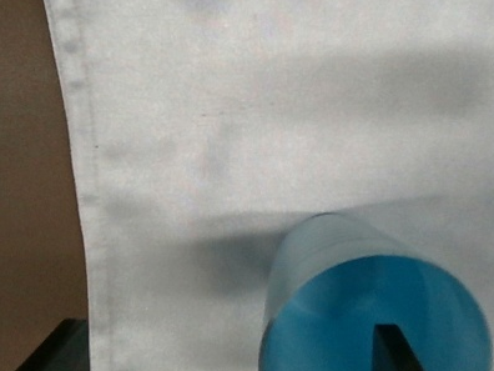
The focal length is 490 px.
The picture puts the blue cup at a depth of 23.1cm.
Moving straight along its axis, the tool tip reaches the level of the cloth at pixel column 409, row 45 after 6.6cm.
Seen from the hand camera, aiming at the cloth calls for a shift up.
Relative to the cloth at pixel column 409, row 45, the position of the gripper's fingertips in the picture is lower.
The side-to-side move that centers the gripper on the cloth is 7.8cm to the right.
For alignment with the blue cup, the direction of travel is right.
